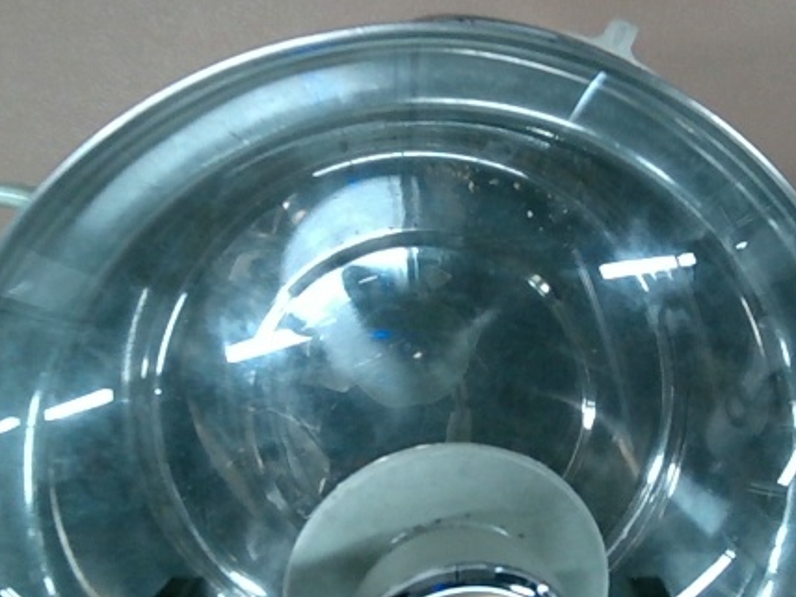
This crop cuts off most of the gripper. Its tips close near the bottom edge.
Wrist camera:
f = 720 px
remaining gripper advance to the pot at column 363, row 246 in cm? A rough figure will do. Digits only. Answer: 6
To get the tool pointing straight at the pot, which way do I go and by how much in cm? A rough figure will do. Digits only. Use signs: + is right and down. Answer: -2, -8
